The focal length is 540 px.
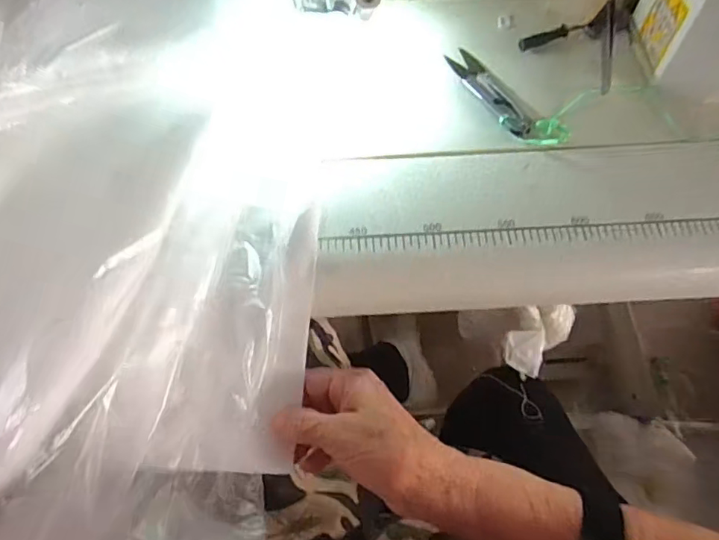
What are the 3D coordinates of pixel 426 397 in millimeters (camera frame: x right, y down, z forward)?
(106, 202, 851)

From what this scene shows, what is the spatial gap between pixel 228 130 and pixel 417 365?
1.892 ft

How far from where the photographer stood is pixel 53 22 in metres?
0.351

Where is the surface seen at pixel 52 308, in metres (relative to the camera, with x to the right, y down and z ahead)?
(-0.161, 0.020, 0.282)

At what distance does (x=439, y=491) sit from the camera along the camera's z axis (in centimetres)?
29.3

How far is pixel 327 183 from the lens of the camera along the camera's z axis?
0.372m

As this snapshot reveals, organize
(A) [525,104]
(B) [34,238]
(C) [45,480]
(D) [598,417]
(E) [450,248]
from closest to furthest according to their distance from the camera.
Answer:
(C) [45,480], (B) [34,238], (E) [450,248], (A) [525,104], (D) [598,417]

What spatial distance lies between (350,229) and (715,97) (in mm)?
287

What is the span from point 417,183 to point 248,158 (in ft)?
0.383

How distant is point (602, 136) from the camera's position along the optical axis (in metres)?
0.388

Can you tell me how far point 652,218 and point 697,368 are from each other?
0.674 meters

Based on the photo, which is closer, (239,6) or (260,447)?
(260,447)

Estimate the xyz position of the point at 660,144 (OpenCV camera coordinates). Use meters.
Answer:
(0.216, -0.090, 0.386)

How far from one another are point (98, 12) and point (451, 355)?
2.307ft

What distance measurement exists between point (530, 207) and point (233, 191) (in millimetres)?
199

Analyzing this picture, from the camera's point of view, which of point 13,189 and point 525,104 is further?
point 525,104

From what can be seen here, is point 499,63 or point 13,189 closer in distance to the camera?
point 13,189

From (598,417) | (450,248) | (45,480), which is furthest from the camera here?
(598,417)

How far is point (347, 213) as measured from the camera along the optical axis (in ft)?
1.199

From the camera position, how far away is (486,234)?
0.356 metres

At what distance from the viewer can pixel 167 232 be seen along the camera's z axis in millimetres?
316

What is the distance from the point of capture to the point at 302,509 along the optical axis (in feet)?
1.433

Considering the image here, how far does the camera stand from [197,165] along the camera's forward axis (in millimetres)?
335
